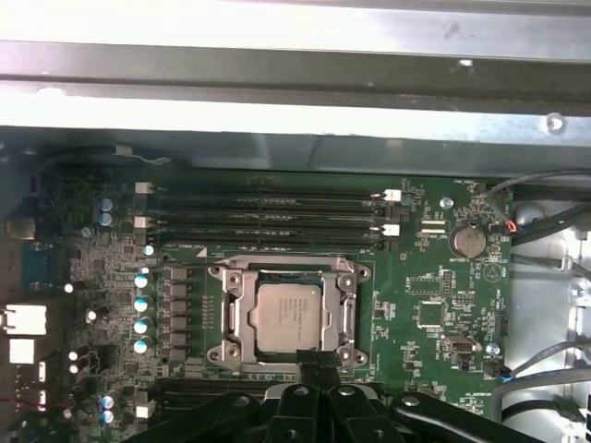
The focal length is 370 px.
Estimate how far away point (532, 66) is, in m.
0.084
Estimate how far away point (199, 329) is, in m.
0.238
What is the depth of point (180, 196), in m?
0.234
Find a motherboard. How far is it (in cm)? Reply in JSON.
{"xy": [196, 277], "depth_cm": 23.6}
